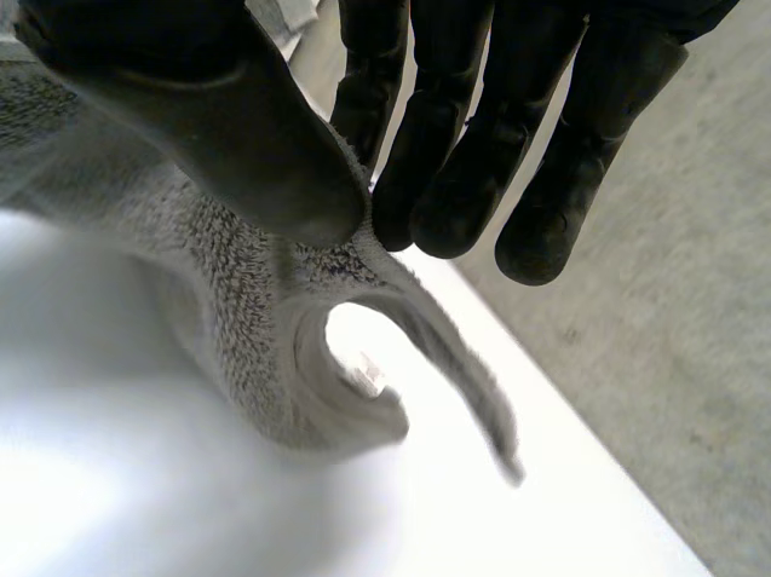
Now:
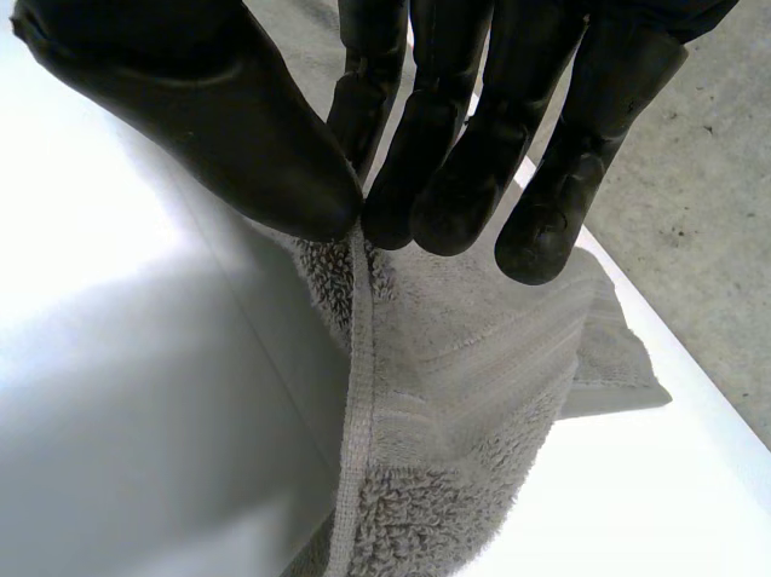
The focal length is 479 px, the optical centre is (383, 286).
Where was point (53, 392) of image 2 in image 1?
[129, 544]
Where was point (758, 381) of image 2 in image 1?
[640, 450]
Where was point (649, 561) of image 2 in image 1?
out of view
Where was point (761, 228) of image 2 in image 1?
[628, 331]
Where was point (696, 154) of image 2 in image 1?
[578, 273]
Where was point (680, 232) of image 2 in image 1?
[574, 333]
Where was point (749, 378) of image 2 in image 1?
[634, 447]
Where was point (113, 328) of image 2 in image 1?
[154, 504]
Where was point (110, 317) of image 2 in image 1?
[152, 498]
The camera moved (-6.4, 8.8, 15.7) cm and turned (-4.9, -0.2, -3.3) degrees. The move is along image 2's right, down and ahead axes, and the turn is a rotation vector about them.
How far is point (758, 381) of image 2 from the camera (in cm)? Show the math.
Same point in image 1: (640, 450)
Lens distortion: small
Corrected for the turn = (640, 450) rotated by (4.9, 0.2, 3.3) degrees = (627, 420)
Disparity in x = 627 − 758 = -131 px
Pixels from centre = 627 − 383 = 244 px
Depth = (focal length × move right − pixels from centre × move ahead) / disparity = (479 × (-6.4) − 244 × 15.7) / (-131) = (-3065.6 − 3830.8) / (-131) = -6896.4 / (-131) = 52.6 cm
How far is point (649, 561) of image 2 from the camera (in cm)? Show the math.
Same point in image 1: out of view, so can't triangulate
Depth by eye ≈ 25.3 cm
